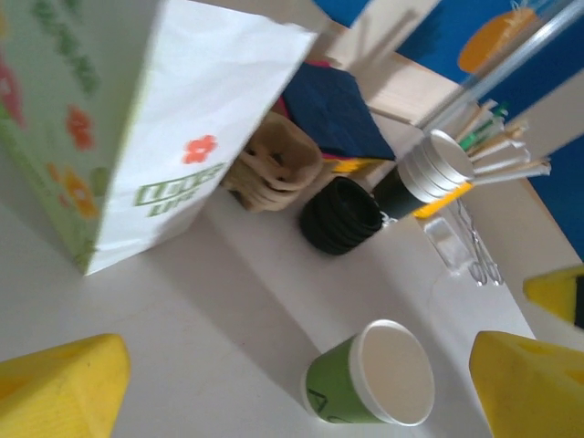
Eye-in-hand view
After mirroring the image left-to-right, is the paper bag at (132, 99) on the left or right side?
Right

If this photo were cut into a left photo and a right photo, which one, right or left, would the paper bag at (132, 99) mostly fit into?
Left

